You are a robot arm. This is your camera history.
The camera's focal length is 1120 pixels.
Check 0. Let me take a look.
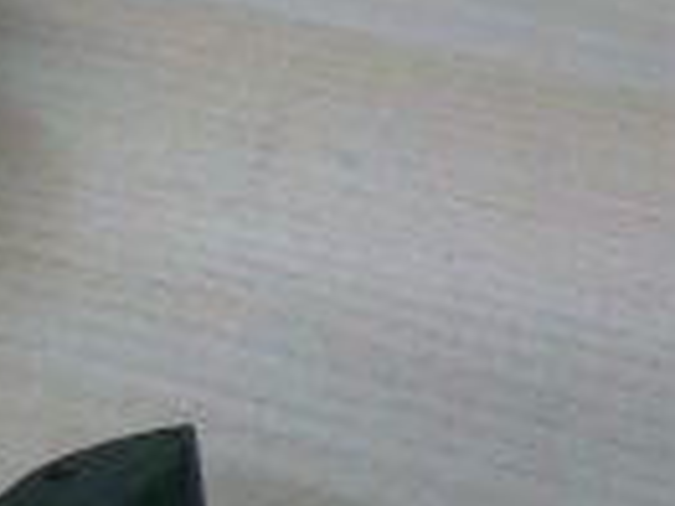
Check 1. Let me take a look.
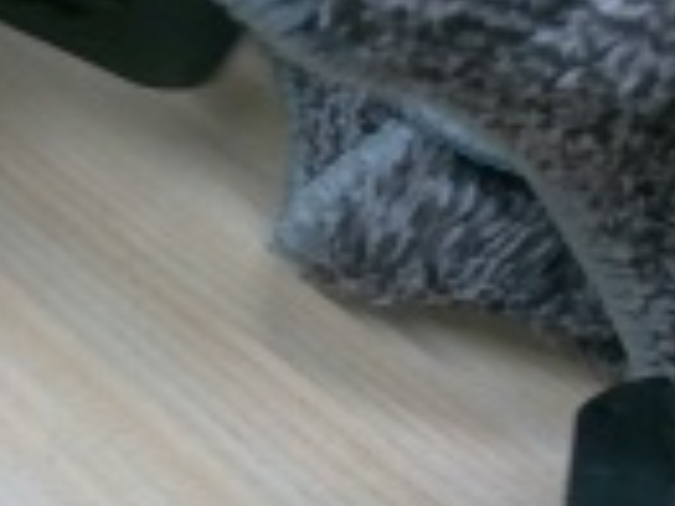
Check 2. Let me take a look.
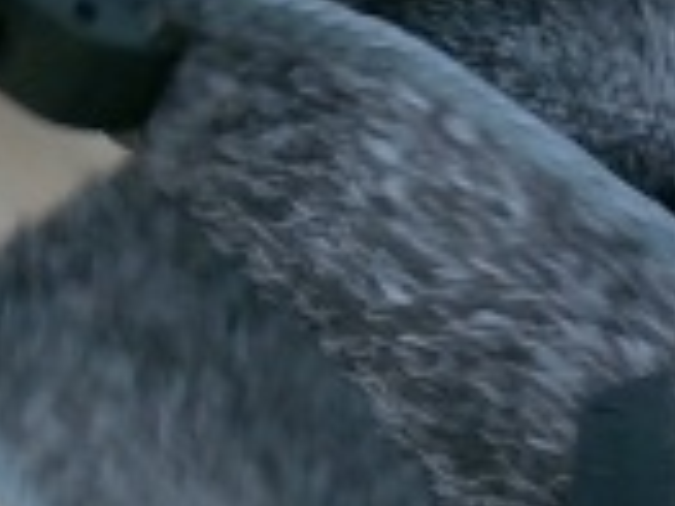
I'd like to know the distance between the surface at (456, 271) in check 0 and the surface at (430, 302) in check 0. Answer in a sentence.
They're about 0.2 inches apart.

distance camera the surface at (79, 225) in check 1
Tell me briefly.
Close to 7.5 inches.

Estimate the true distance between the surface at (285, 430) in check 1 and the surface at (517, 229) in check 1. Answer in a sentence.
That's roughly 1.7 inches.

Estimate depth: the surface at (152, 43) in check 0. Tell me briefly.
6.0 inches.

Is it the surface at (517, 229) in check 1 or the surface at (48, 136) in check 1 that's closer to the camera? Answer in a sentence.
It's the surface at (517, 229) in check 1.

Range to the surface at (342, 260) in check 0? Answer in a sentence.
The camera is 5.0 inches from the surface at (342, 260) in check 0.

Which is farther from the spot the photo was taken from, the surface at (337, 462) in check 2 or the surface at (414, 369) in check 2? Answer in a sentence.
The surface at (337, 462) in check 2 is more distant.

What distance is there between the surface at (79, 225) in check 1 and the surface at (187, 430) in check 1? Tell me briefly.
~1.7 inches

